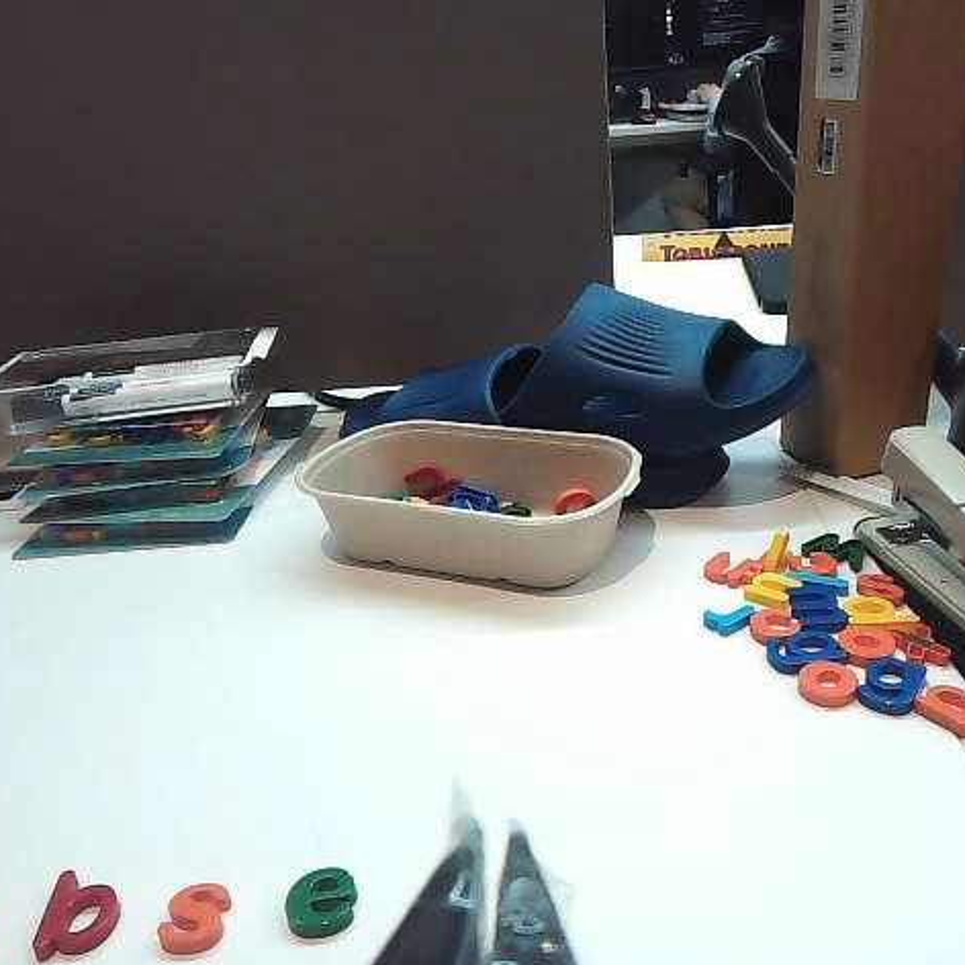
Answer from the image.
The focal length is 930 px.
(1) Please tell me how far I should go up or down in the gripper frame to center on the green rounded plastic letter.
Solution: Roughly 19 cm down.
(2) How far forward must the end effector still travel before its fingertips draw level with the green rounded plastic letter?
Solution: 13 cm along the approach axis.
(3) Test item: indicate whether the green rounded plastic letter is located left or right of the gripper.
Solution: I'd say left.
